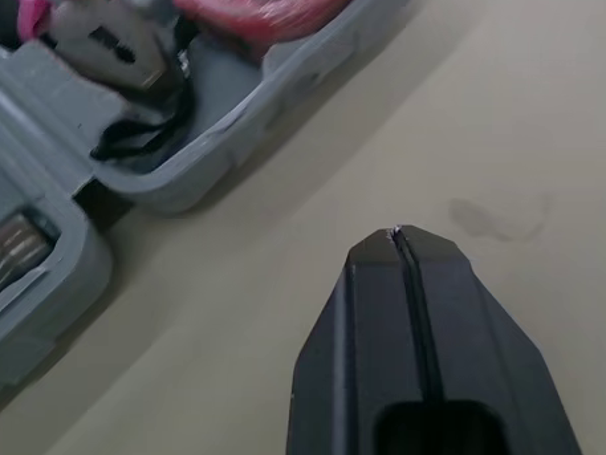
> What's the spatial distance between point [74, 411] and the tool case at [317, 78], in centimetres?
About 10.4 cm, straight-line.
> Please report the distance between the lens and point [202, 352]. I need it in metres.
That's 0.125 m.
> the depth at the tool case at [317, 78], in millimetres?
The depth is 147 mm.
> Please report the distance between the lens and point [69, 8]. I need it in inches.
About 6.8 in.
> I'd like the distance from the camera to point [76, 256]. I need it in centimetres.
Maybe 12.8 cm.
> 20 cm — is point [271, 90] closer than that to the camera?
yes
